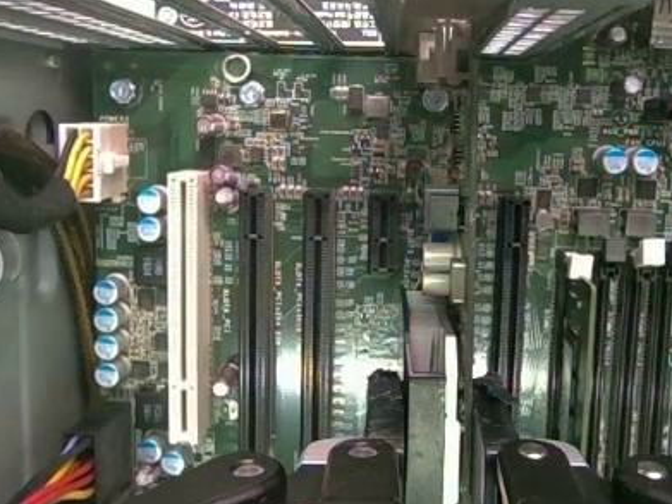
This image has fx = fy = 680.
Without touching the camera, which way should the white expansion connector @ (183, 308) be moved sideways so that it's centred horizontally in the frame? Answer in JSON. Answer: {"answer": "right"}
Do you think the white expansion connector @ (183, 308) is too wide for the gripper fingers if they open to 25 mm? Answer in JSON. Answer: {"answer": false}
